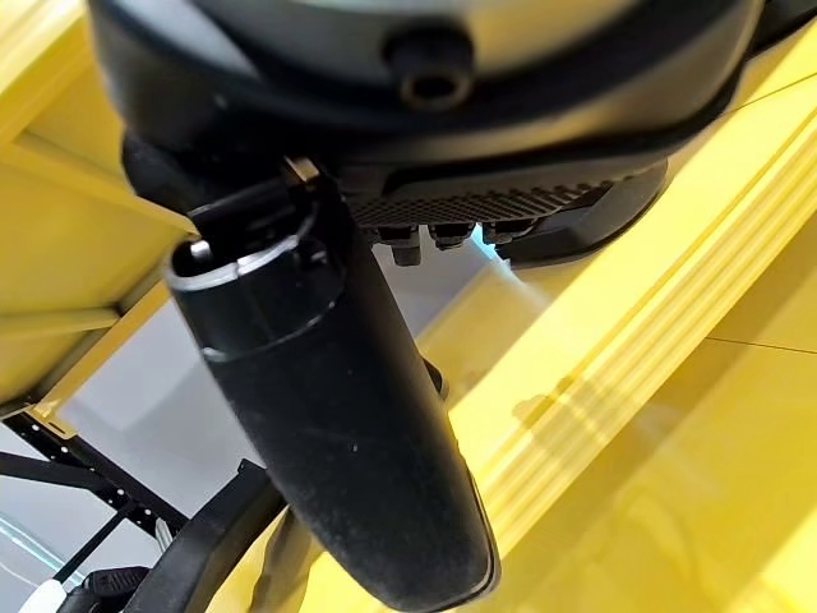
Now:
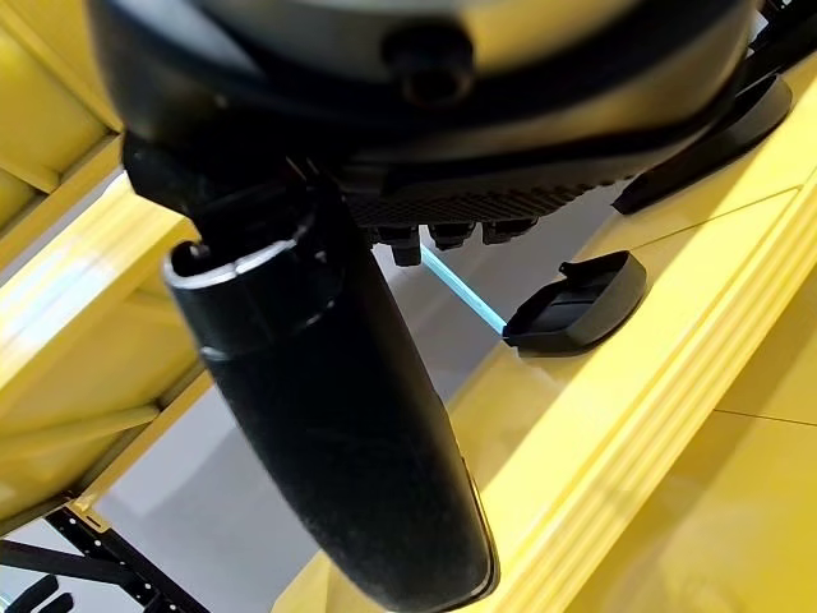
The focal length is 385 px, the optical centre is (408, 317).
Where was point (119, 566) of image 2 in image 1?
[88, 472]
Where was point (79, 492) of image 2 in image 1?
[39, 398]
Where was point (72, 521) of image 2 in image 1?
[34, 428]
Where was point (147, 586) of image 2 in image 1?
[120, 492]
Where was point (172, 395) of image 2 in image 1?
[132, 300]
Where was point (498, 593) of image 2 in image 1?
hidden
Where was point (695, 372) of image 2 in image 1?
[714, 270]
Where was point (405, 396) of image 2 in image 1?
on the gripper
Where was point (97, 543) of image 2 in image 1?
[64, 450]
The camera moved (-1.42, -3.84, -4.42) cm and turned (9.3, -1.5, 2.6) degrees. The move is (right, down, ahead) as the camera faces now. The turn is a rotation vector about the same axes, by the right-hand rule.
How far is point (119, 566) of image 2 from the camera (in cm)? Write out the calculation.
Match in image 1: (88, 472)
Lens distortion: small
Corrected for the turn = (88, 472) rotated by (-9.3, 1.5, -2.6) degrees = (87, 562)
Shift in x = 87 - 119 = -32 px
Pixels from centre = 87 - 408 = -321 px
Depth = (focal length * move right - pixels from centre * move ahead) / shift = (385 * (-1.42) - (-321) * (-4.42)) / (-32) = (-546.7 - 1418.82) / (-32) = -1965.52 / (-32) = 61.4 cm
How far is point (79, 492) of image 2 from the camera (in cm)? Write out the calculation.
Match in image 1: (39, 398)
Lens distortion: small
Corrected for the turn = (39, 398) rotated by (-9.3, 1.5, -2.6) degrees = (45, 481)
Shift in x = 45 - 79 = -34 px
Pixels from centre = 45 - 408 = -363 px
Depth = (focal length * move right - pixels from centre * move ahead) / shift = (385 * (-1.42) - (-363) * (-4.42)) / (-34) = (-546.7 - 1604.46) / (-34) = -2151.16 / (-34) = 63.3 cm
